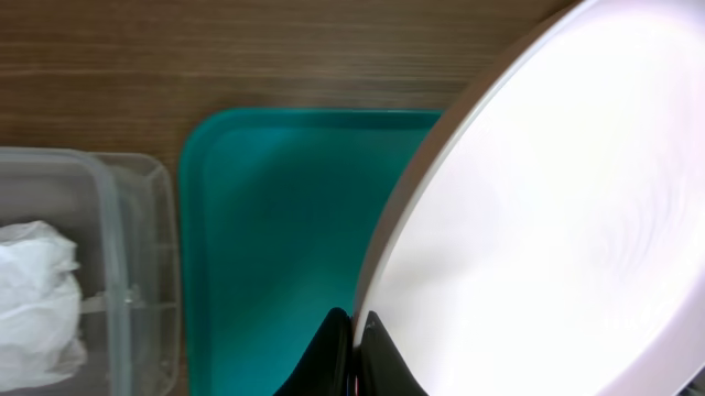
am i right that the spot at pixel <280, 19> is further from camera than the spot at pixel <463, 176>
Yes or no?
yes

am i right that the spot at pixel <514, 380> is further from camera than the spot at pixel <355, 268>
Yes or no?
no

am i right that the spot at pixel <531, 182> is further from camera than the spot at pixel <55, 182>
Yes or no?
no

how far away is the spot at pixel <355, 268> from the spot at pixel <128, 44>
Tell me briefly.
Best guess: 24.6 cm.

